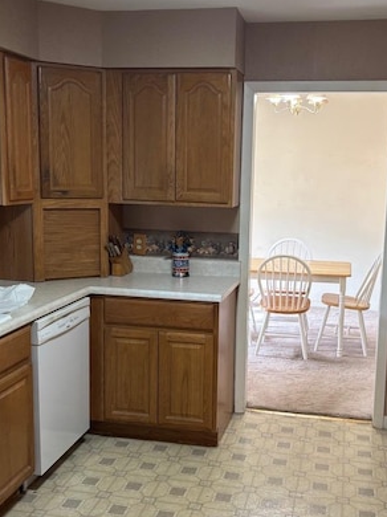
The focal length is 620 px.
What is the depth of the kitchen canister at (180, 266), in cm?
372.5
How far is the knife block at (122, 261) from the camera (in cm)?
371.3
